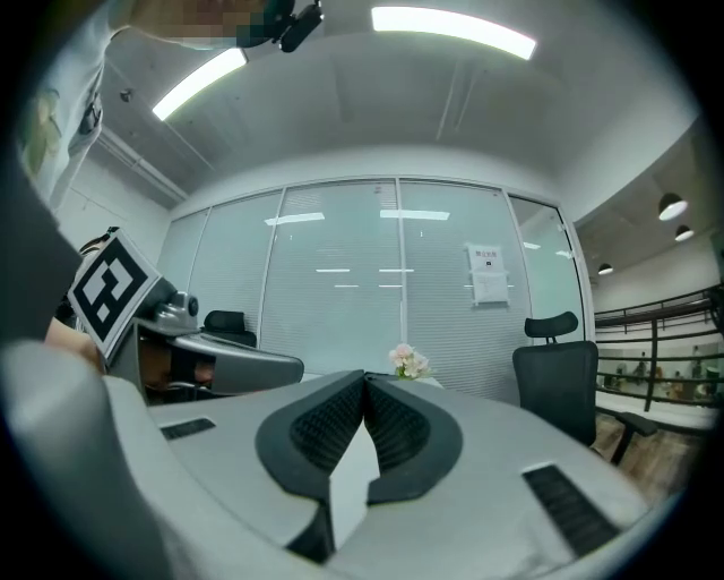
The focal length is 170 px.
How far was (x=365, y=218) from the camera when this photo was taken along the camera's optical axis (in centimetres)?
136.0

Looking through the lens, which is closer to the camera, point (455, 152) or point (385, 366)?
point (385, 366)

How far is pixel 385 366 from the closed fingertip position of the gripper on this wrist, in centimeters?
111.8

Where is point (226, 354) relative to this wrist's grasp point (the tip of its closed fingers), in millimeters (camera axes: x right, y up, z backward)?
(-98, 1, 0)

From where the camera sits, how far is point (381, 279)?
1.232m

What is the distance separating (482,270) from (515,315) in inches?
18.08

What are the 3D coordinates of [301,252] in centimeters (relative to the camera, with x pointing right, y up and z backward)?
(-50.1, 28.6, -135.3)

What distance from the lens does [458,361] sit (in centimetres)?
105.1

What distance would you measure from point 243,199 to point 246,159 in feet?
2.784

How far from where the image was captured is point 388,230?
131.4 centimetres

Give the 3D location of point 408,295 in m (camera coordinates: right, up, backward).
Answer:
(0.335, -0.061, -1.192)

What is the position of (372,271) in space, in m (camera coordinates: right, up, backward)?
(0.079, 0.113, -1.253)

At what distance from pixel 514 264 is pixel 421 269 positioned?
0.845 metres

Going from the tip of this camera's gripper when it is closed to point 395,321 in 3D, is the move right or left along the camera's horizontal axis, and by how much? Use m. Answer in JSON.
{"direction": "right", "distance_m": 0.238}

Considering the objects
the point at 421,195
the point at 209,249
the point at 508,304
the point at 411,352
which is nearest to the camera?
the point at 411,352

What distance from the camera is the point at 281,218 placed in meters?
1.461

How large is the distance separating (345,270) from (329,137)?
5.683 feet

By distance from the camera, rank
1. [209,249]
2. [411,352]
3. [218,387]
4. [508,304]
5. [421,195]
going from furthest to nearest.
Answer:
[209,249]
[421,195]
[508,304]
[411,352]
[218,387]

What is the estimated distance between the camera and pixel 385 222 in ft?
4.368

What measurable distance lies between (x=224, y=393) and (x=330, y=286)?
45.98 inches

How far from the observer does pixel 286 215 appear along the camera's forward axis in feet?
4.785

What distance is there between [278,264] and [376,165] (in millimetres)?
1322

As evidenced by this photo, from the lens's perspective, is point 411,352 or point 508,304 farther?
point 508,304

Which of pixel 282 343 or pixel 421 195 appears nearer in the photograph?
pixel 282 343

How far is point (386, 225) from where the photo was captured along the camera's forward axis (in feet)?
4.344

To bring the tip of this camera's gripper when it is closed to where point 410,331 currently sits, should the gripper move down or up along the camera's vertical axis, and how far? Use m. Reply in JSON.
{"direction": "down", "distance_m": 0.257}

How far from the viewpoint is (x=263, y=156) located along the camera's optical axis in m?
1.722
